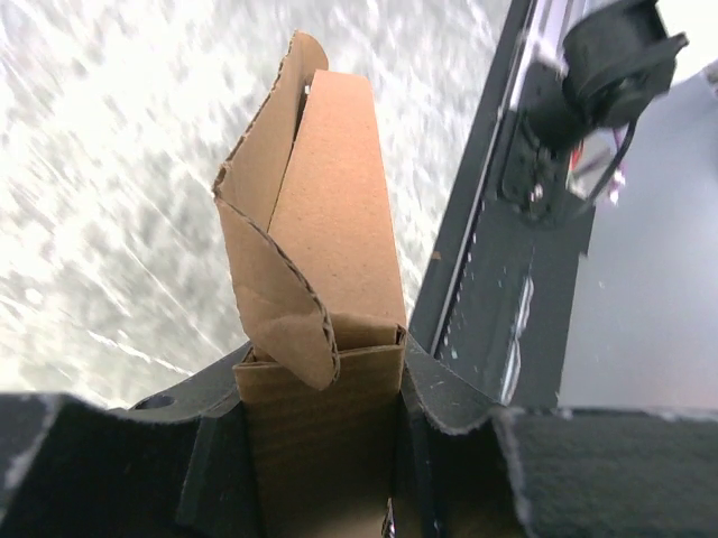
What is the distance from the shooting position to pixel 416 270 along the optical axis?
1.253 feet

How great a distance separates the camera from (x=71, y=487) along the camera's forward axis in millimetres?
38

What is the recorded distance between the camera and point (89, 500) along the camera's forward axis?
0.040 m

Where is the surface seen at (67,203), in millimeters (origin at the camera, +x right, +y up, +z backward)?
(-209, 49, -314)

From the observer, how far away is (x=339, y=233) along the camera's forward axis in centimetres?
9.9

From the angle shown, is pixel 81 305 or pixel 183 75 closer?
pixel 81 305

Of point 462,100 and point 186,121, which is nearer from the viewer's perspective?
point 186,121

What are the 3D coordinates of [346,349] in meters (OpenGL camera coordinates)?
(-0.002, -0.014, -0.079)

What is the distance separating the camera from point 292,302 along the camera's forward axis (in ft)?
0.232

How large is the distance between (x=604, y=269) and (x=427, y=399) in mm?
436

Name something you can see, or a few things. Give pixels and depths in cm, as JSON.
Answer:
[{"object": "black rail", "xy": [482, 224], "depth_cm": 41.6}]

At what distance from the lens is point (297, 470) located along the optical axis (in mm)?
86

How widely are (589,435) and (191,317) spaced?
0.316m

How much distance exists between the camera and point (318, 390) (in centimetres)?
7.9

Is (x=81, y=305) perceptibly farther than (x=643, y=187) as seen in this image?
No

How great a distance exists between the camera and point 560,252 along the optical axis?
0.432 meters

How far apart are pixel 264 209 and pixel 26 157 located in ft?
1.051

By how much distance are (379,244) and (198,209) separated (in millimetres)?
278
